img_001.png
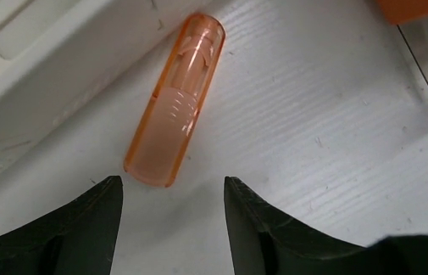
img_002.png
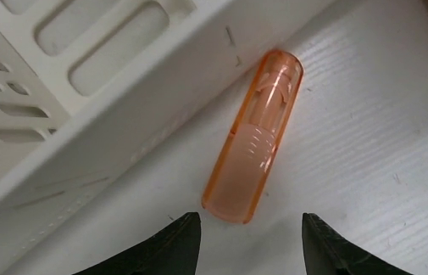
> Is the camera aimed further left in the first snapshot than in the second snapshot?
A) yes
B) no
B)
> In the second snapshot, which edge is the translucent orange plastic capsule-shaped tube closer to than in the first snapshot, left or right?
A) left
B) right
B)
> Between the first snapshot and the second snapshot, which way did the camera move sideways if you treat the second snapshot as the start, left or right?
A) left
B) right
B)
